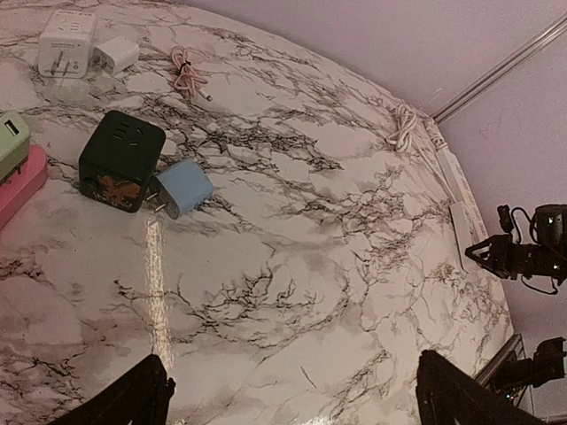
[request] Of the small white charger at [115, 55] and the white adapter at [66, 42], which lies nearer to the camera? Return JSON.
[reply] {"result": "white adapter"}
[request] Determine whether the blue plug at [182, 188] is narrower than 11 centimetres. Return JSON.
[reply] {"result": true}
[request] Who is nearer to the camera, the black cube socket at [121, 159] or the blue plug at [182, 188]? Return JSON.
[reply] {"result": "black cube socket"}
